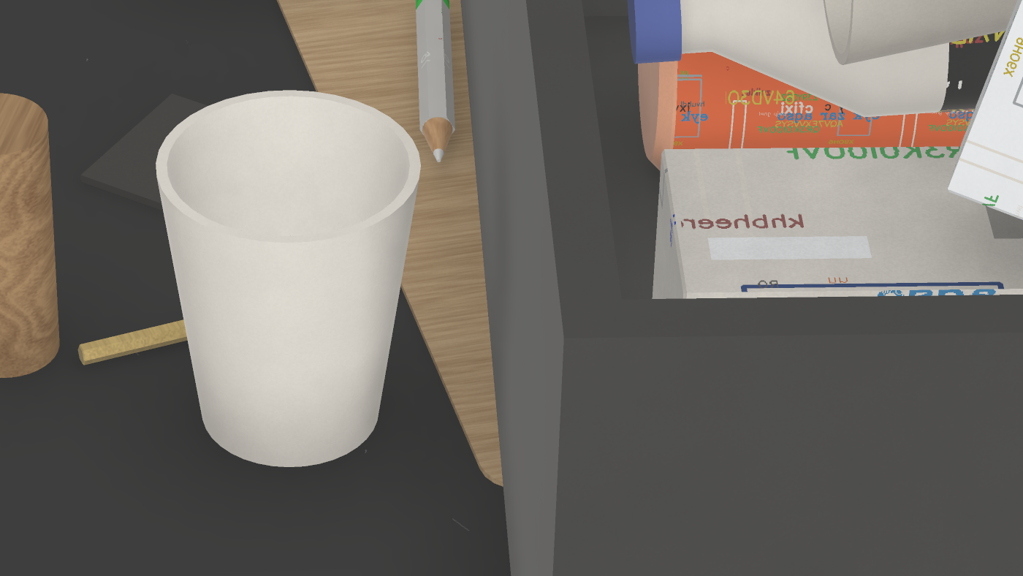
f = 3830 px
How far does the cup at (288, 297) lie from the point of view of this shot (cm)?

102.3cm.

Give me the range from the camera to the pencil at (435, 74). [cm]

120.6cm.

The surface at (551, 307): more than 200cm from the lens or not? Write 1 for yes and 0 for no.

0

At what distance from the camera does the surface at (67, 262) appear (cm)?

About 114.2cm.

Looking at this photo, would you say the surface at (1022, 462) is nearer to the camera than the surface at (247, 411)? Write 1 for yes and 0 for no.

1

